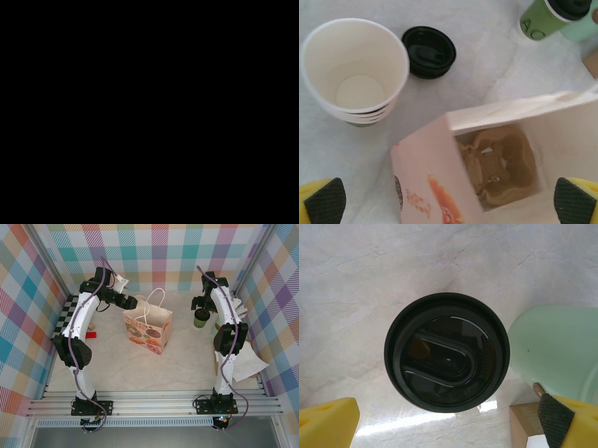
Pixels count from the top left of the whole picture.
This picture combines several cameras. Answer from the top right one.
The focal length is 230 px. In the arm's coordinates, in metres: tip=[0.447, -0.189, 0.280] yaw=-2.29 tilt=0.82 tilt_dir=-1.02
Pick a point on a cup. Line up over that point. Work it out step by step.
Cup: at (542, 17)
Going straight down, the gripper lands at: (393, 182)
Gap right in the picture ≈ 0.233 m
Gap up in the picture ≈ 0.274 m
Picture right, in the arm's axes = (cos(yaw), sin(yaw)) = (cos(-2.29), sin(-2.29)) = (-0.659, -0.752)
Picture up, in the arm's axes = (-sin(yaw), cos(yaw)) = (0.752, -0.659)
Move = gap right × picture right + gap up × picture up = 0.233 × (-0.659, -0.752) + 0.274 × (0.752, -0.659) = (0.053, -0.356) m
Goal = tip + move = (0.447, -0.189) + (0.053, -0.356) = (0.500, -0.545) m
Distance to move = √(0.053² + (-0.356)²) = 0.360 m
Already lined up (within 0.02 m)? 0.360 ≥ 0.02, so no
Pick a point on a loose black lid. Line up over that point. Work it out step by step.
Loose black lid: at (429, 51)
Going straight down, the gripper lands at: (393, 182)
Gap right in the picture ≈ 0.042 m
Gap up in the picture ≈ 0.202 m
Picture right, in the arm's axes = (cos(yaw), sin(yaw)) = (cos(-2.29), sin(-2.29)) = (-0.659, -0.752)
Picture up, in the arm's axes = (-sin(yaw), cos(yaw)) = (0.752, -0.659)
Move = gap right × picture right + gap up × picture up = 0.042 × (-0.659, -0.752) + 0.202 × (0.752, -0.659) = (0.124, -0.165) m
Goal = tip + move = (0.447, -0.189) + (0.124, -0.165) = (0.571, -0.354) m
Distance to move = √(0.124² + (-0.165)²) = 0.206 m
Already lined up (within 0.02 m)? 0.206 ≥ 0.02, so no
